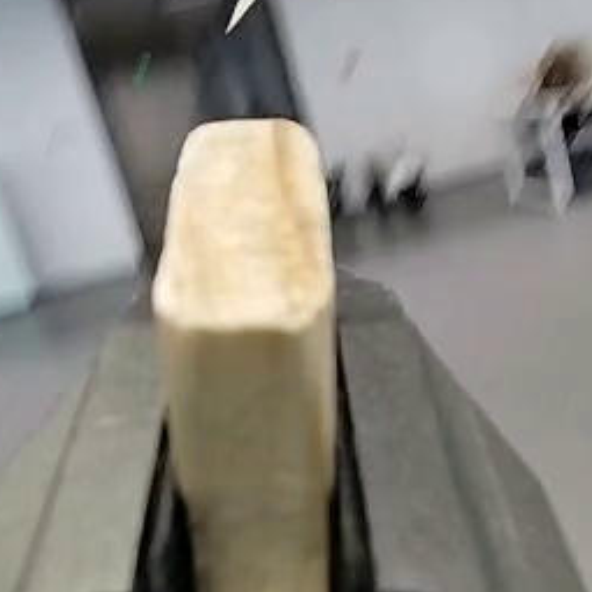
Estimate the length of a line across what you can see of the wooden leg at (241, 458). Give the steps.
Physical span ≈ 1.5 cm
Opposite edges: (170, 458), (333, 458)
Span in the image = 333 - 170 = 163 px
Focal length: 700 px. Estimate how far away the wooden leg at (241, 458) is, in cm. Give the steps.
Distance = focal length × physical span / span in the image = 700 × 1.5 / 163 = 6.4 cm
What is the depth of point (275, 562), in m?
0.07
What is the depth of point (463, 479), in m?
0.06
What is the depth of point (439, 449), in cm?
6.3
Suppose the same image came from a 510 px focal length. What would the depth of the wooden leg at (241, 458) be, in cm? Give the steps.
Distance = focal length × physical span / span in the image = 510 × 1.5 / 163 = 4.7 cm
